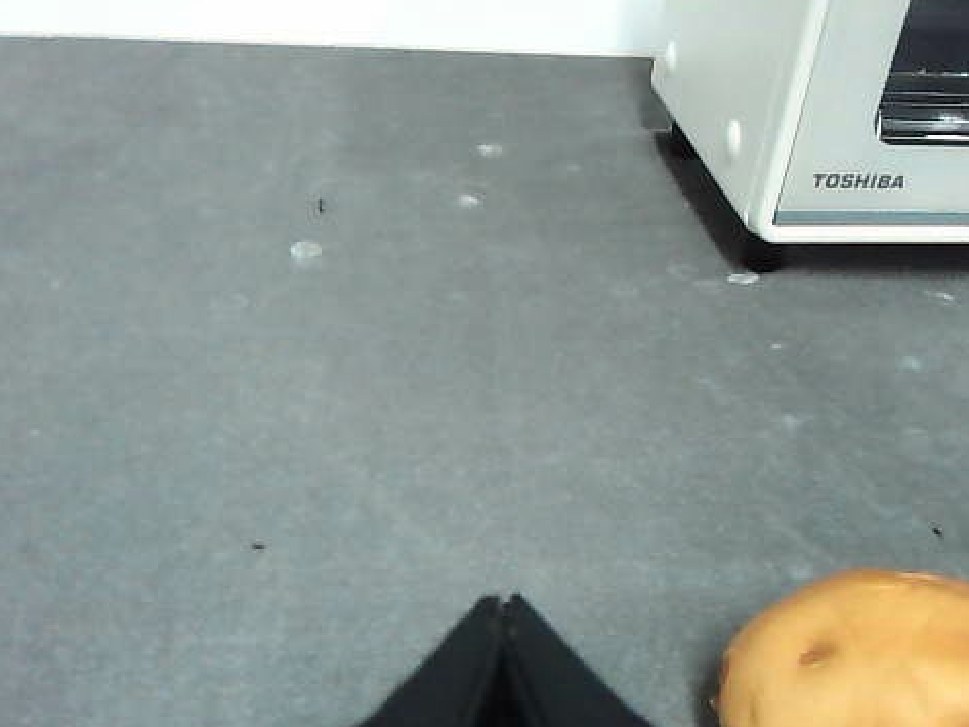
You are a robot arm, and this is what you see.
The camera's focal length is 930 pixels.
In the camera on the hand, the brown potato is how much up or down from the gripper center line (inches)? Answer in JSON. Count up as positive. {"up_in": -1.7}
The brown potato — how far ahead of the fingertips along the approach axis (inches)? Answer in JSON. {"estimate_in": 2.2}
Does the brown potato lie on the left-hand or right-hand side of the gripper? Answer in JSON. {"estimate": "right"}
